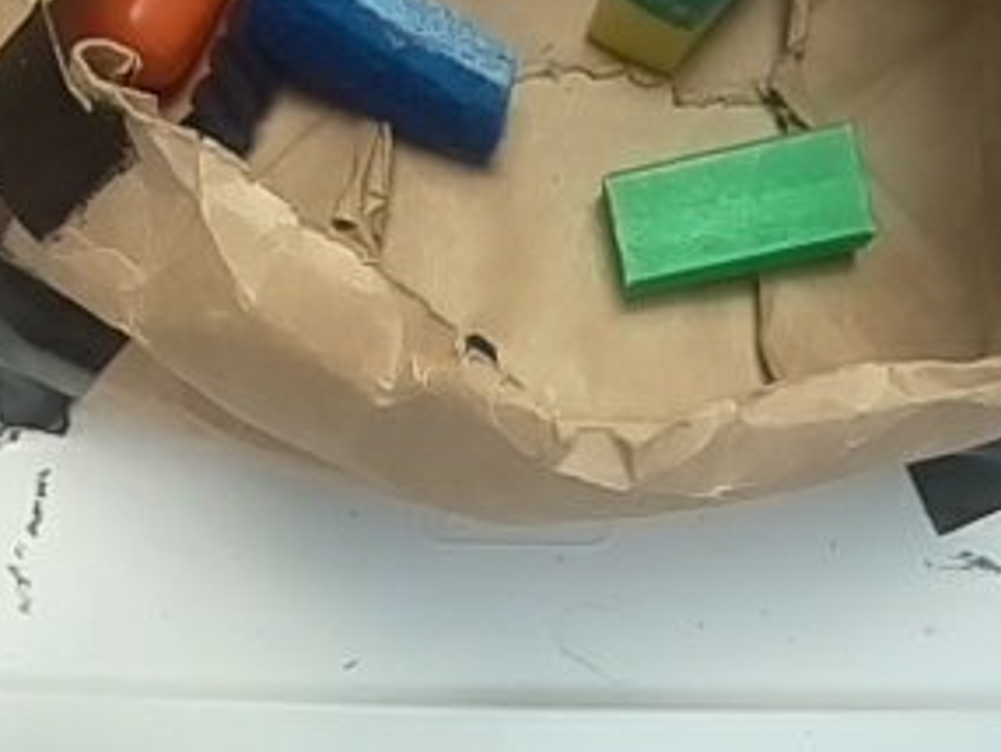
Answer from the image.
To keep the green block @ (743, 215) from colliding with the white worktop @ (498, 613), which sideways direction in the image should it not be moved, right or left? left
To guide a person at the camera from the green block @ (743, 215) to the white worktop @ (498, 613), do I say go left or right? left
